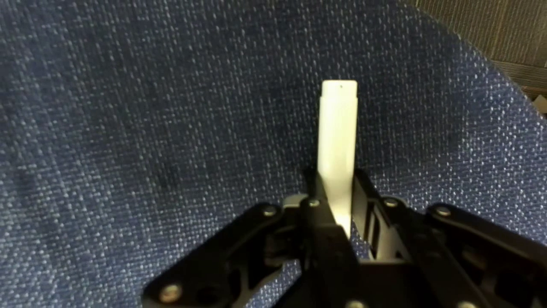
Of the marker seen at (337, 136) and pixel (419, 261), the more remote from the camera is the marker seen at (337, 136).
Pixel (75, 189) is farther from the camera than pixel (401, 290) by 73mm.
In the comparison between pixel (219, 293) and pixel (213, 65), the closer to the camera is pixel (219, 293).
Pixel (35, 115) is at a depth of 148mm.
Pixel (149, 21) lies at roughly 140mm from the camera.
